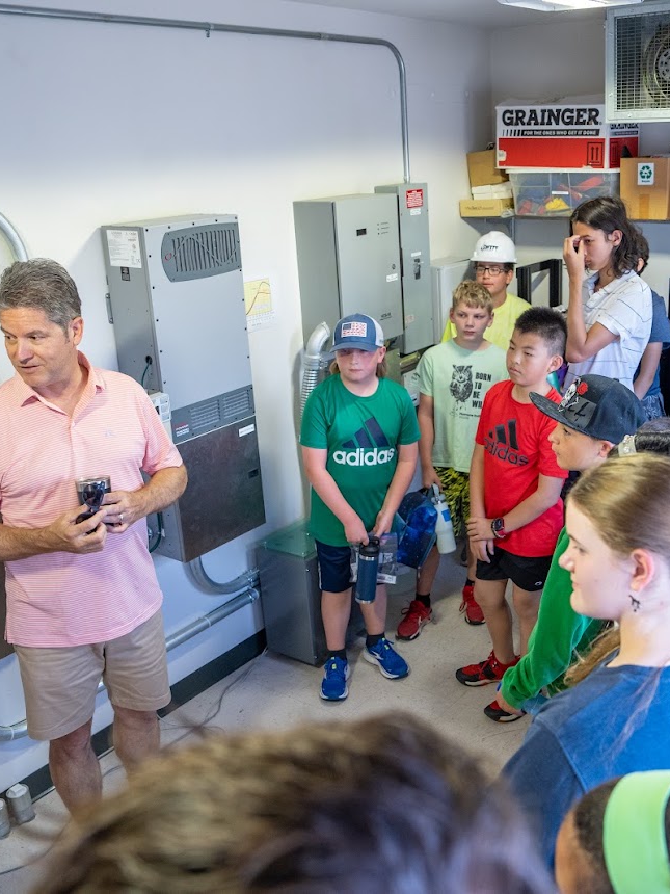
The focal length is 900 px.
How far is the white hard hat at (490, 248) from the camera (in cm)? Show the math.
Edge pixels: (469, 260), (517, 260)
Actual size ≈ 23.2 cm
Size in the image = 517 − 469 = 48 px
Distance from the camera = focal length × actual size ÷ size in the image = 900 × 23.2 ÷ 48 = 435.0 cm
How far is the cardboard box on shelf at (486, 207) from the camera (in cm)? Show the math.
Edge pixels: (459, 208), (513, 208)
Actual size ≈ 30.7 cm
Size in the image = 513 − 459 = 54 px
Distance from the camera = focal length × actual size ÷ size in the image = 900 × 30.7 ÷ 54 = 511.7 cm
